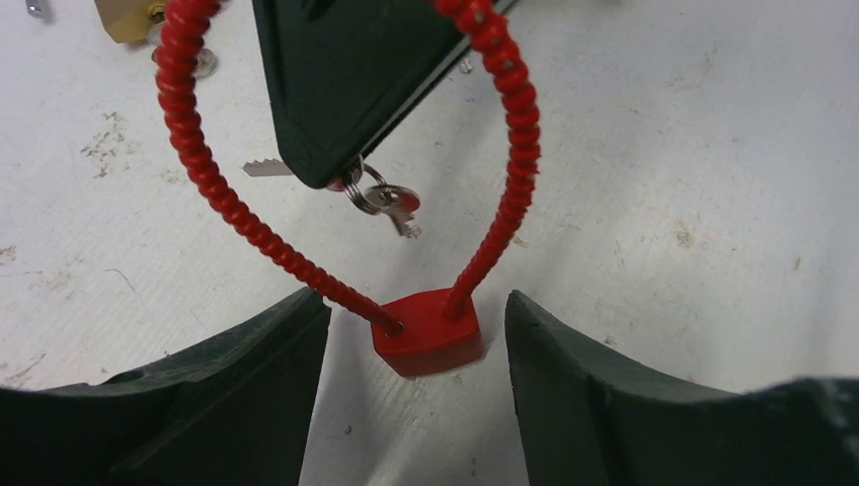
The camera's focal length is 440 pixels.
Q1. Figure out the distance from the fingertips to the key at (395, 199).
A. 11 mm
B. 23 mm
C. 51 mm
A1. C

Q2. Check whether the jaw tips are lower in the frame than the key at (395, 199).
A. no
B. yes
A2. B

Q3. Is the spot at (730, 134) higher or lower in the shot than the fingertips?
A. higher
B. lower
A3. A

